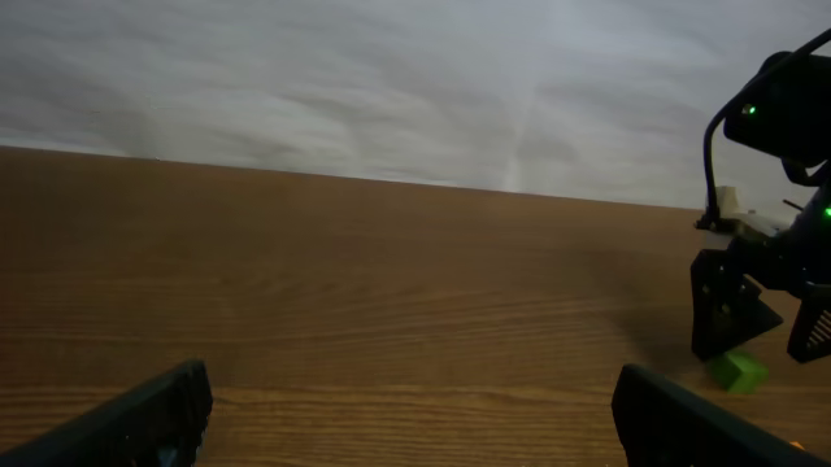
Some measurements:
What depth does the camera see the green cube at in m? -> 0.354 meters
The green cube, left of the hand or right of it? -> Right
